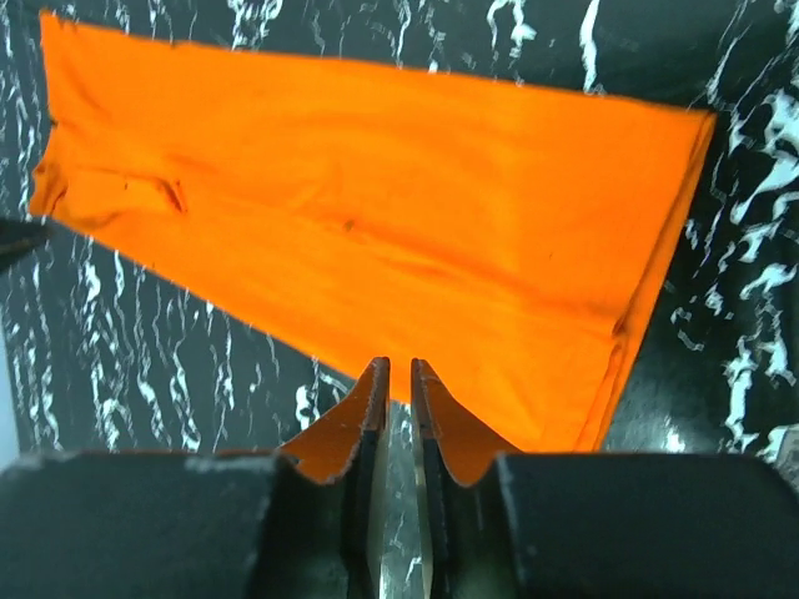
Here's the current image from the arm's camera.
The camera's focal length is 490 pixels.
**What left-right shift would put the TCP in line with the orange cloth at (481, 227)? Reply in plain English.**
Estimate: 4.9 centimeters to the right.

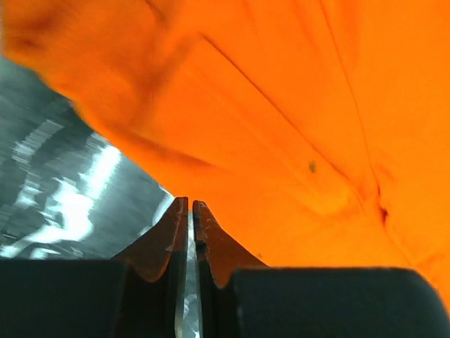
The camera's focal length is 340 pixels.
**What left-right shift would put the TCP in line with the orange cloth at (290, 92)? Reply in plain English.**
Estimate: 5.3 centimeters to the right.

